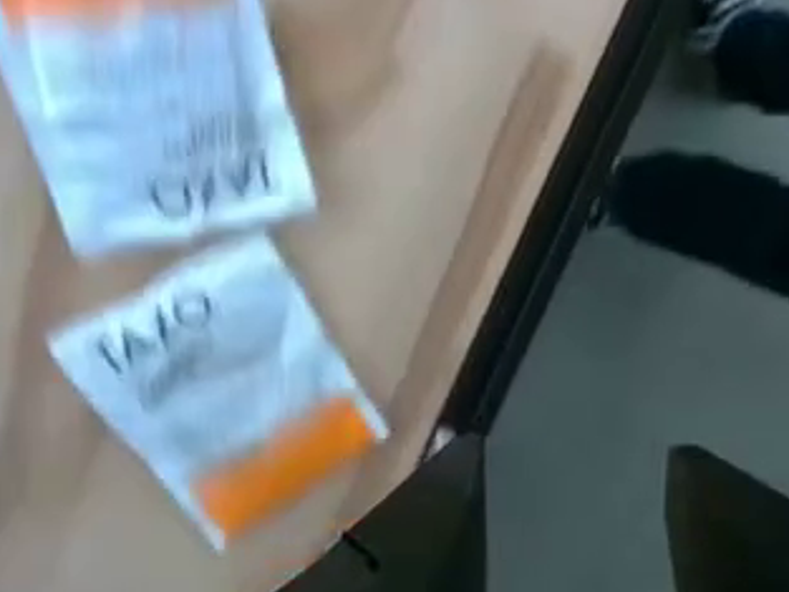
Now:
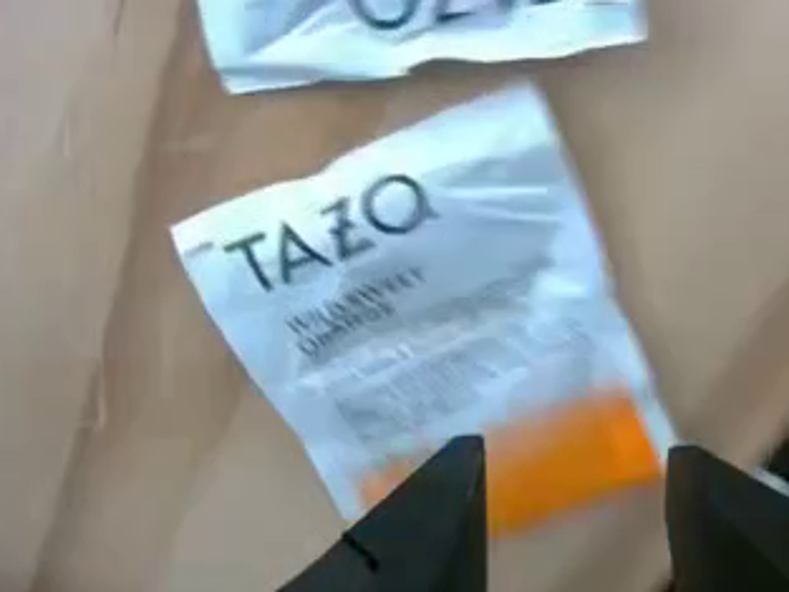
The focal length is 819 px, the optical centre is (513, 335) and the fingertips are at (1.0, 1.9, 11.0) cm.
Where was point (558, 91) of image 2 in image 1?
[277, 234]
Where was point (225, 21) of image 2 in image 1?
[77, 224]
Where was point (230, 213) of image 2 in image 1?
[87, 327]
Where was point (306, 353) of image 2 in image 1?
[146, 405]
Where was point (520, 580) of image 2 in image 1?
[295, 541]
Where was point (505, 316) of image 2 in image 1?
[267, 362]
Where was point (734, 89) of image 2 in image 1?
[374, 221]
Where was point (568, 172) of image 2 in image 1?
[290, 276]
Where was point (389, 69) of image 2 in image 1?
[180, 236]
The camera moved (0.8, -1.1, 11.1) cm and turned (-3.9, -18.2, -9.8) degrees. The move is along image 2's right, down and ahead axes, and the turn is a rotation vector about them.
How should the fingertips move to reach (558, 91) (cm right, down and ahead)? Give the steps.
In image 1: (277, 234)
Lens distortion: small
Without the rotation = (277, 234) rotated by (3.9, 18.2, 9.8) degrees = (566, 165)
Disparity in y = 165 - 91 = 74 px
Pixels from centre = 165 - 335 = -170 px
Depth = (focal length × move down - pixels from centre × move ahead) / disparity = (819 × (-1.1) - (-170) × 11.1) / 74 = (-900.9 - (-1887)) / 74 = 986.1 / 74 = 13.3 cm
Right of the camera = (x - centre x) × depth / focal length = (558 - 513) × 13.3 / 819 = 0.7 cm
Down from the camera = (y - centre y) × depth / focal length = (91 - 335) × 13.3 / 819 = -4.0 cm
Offset = (right, down, depth) - fingertips = (0.7, -4.0, 13.3) - (1.0, 1.9, 11.0) = (-0.3, -5.9, 2.3) cm
Between the fingers? no
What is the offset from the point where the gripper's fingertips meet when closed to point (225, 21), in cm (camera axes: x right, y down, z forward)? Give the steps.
In image 1: (77, 224)
Lens distortion: small
Without the rotation = (77, 224) rotated by (3.9, 18.2, 9.8) degrees = (393, 135)
Disparity in x = 393 - 225 = 168 px
Pixels from centre = 393 - 513 = -120 px
Depth = (focal length × move right - pixels from centre × move ahead) / disparity = (819 × 0.8 - (-120) × 11.1) / 168 = (655.2 - (-1332)) / 168 = 1987.2 / 168 = 11.8 cm
Right of the camera = (x - centre x) × depth / focal length = (225 - 513) × 11.8 / 819 = -4.1 cm
Down from the camera = (y - centre y) × depth / focal length = (21 - 335) × 11.8 / 819 = -4.5 cm
Offset = (right, down, depth) - fingertips = (-4.1, -4.5, 11.8) - (1.0, 1.9, 11.0) = (-5.1, -6.4, 0.8) cm
Between the fingers? no
